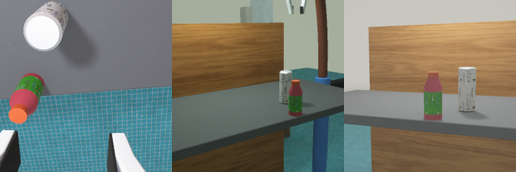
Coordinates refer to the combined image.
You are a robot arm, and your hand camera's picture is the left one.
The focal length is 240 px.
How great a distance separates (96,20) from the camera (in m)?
0.45

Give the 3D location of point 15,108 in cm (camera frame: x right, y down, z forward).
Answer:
(-11.4, 3.7, 38.7)

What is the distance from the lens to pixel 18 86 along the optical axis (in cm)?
44.4

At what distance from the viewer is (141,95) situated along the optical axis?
1.48 meters

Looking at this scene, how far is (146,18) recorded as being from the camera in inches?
17.69

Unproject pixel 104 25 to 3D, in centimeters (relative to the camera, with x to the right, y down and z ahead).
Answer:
(3.4, -11.4, 45.4)

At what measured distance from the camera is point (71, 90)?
0.51 m

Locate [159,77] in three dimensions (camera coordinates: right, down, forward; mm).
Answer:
(150, -18, 500)

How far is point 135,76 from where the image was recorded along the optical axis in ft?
1.64

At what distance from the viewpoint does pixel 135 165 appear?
0.10 m

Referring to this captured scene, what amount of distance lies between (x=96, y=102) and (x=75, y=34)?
1.06 m

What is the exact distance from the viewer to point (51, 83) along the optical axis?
50.5 centimetres

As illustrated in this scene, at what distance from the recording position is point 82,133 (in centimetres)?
159.9
